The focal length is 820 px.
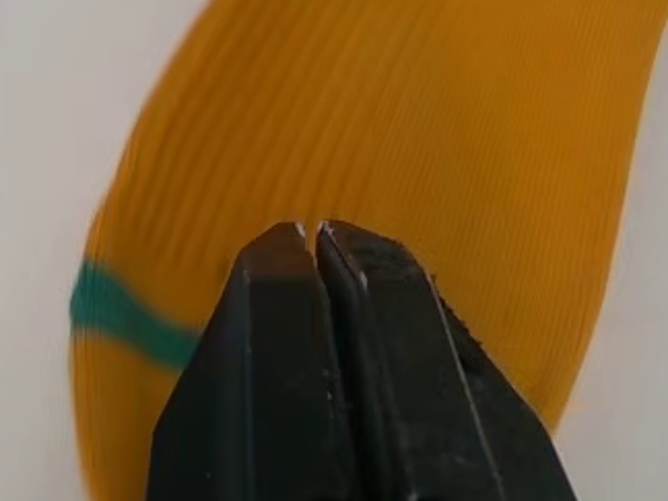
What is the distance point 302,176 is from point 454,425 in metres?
0.061

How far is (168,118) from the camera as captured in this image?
112 mm

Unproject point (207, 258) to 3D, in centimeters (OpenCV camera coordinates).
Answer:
(-1.8, 0.1, 11.1)

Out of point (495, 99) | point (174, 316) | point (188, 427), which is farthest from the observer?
point (495, 99)

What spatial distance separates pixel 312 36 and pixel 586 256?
5.4 centimetres

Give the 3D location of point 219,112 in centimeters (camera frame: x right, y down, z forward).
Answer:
(-1.7, -2.0, 11.7)

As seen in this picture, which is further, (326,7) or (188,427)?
(326,7)

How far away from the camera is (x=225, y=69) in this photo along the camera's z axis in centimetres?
11.9

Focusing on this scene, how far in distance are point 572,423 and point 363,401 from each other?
0.213 feet

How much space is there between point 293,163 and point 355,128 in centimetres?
1.2

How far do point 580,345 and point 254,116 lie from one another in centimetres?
5.8

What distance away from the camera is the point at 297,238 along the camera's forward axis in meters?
0.087

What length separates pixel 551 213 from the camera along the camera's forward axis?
12.8cm

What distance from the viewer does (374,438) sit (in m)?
0.064

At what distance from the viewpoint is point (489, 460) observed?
0.063 m

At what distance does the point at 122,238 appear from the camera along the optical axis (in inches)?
4.28

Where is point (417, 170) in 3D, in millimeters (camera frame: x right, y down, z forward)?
(12, -12, 125)

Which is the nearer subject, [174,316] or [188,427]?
[188,427]

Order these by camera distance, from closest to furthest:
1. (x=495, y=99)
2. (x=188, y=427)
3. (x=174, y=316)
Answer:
(x=188, y=427) < (x=174, y=316) < (x=495, y=99)

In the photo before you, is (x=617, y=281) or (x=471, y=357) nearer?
(x=471, y=357)

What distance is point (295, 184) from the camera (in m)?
0.118

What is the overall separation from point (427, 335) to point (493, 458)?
1.2 cm

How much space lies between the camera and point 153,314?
108 mm
